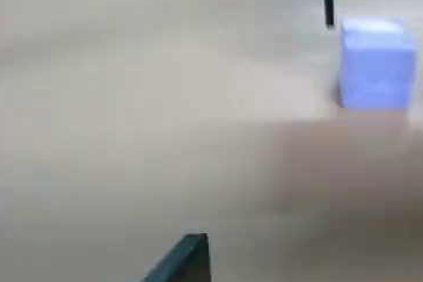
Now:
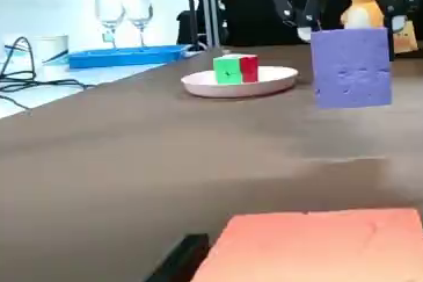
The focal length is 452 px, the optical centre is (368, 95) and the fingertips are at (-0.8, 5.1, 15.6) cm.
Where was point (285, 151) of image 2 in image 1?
[279, 84]
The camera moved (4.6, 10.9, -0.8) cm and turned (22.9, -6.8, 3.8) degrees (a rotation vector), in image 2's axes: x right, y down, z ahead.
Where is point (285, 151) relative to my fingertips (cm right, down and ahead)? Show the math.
In image 1: (279, 84)
Lens distortion: small
Corrected for the turn = (279, 84) rotated by (-22.9, 6.8, -3.8) degrees = (336, 276)
Parallax in y = 276 − 151 = 125 px
Pixels from centre = 276 − 95 = 181 px
Depth = (focal length × move down − pixels from centre × move ahead) / parallax = (452 × 10.9 − 181 × (-0.8)) / 125 = (4926.8 − (-144.8)) / 125 = 5071.6 / 125 = 40.6 cm
Right of the camera = (x − centre x) × depth / focal length = (285 − 368) × 40.6 / 452 = -7.5 cm
Down from the camera = (y − centre y) × depth / focal length = (151 − 95) × 40.6 / 452 = 5.0 cm
From the fingertips = (right, down, depth) − fingertips = (-7.5, 5.0, 40.6) − (-0.8, 5.1, 15.6) = (-6.7, -0.1, 25.0) cm
Between the fingers? no
